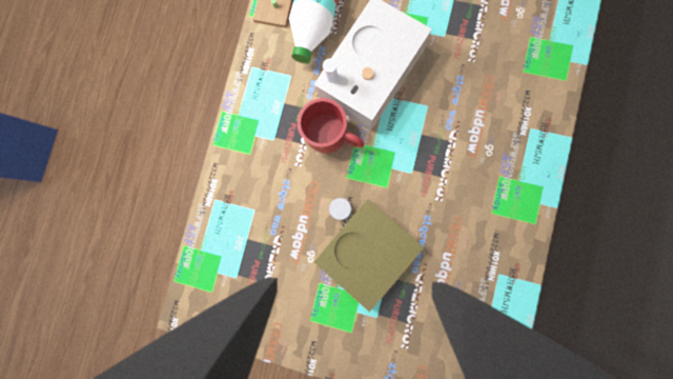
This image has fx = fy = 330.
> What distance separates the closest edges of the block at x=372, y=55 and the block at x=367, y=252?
~109 millimeters.
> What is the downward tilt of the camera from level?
~83°.
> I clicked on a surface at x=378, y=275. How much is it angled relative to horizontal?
~0°.
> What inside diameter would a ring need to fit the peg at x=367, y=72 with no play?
~17 millimeters.
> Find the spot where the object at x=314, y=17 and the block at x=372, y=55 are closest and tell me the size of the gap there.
~36 millimeters.
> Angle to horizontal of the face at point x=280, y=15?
~0°.
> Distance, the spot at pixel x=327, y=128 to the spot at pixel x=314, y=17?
~162 millimeters.
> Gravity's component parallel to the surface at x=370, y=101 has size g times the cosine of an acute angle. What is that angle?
~90°.
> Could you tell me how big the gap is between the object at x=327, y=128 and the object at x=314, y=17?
~71 millimeters.
